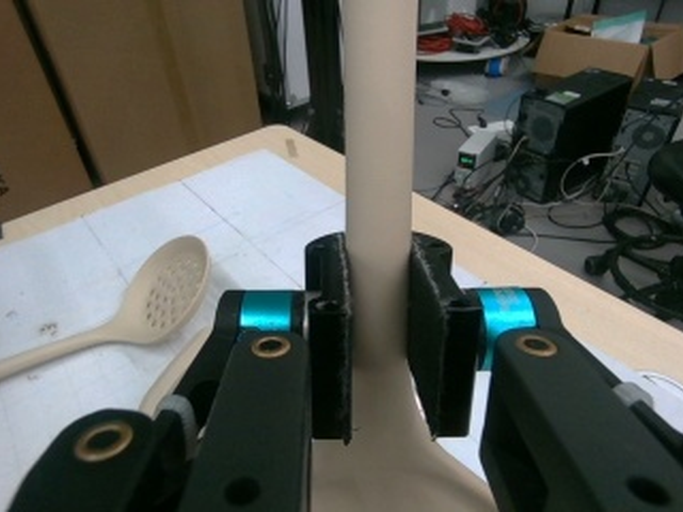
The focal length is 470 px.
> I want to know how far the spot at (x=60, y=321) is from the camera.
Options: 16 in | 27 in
16 in
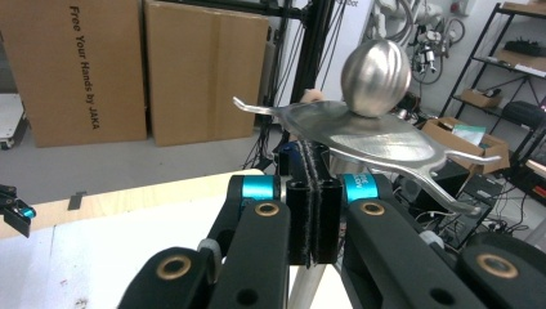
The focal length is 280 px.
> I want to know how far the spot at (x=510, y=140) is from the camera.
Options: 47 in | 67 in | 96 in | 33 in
96 in
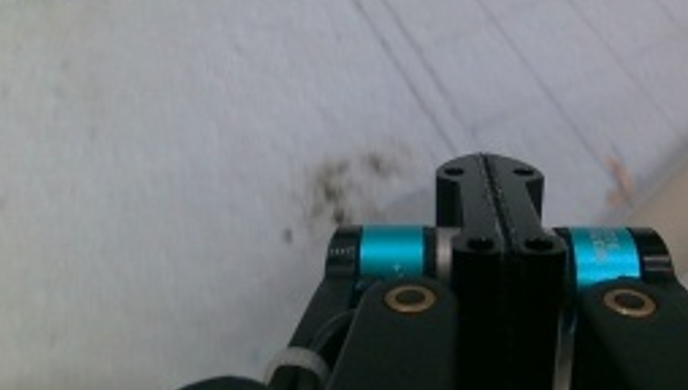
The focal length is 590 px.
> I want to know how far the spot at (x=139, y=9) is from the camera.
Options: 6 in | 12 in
6 in
